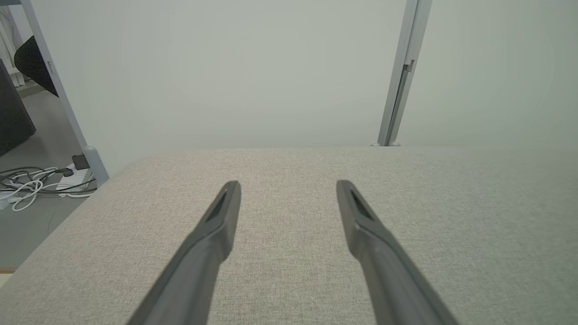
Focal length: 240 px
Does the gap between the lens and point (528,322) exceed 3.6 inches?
Yep
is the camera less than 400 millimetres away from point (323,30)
Nope
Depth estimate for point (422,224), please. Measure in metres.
It's 0.29 metres away.
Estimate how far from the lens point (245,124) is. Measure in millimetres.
Roughly 781 millimetres from the viewpoint.
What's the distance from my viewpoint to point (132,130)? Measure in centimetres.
The camera is 79 centimetres from point (132,130).
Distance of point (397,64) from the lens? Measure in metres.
That's 0.70 metres.
